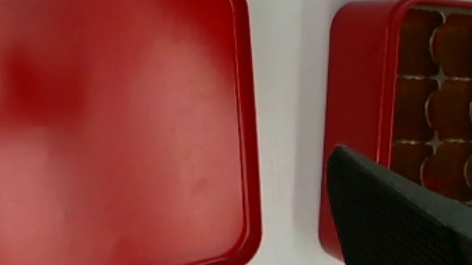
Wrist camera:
Query: Suppose a fan blew on the lid at x=93, y=140 from the side that faces the centre of the picture. Which way would it get pushed, right or left?
A) left
B) right
Result: A) left
Query: If I slice the image with a vertical cut through the gripper, which piece, left or right, would not contain the lid at x=93, y=140?
A) left
B) right
Result: B) right
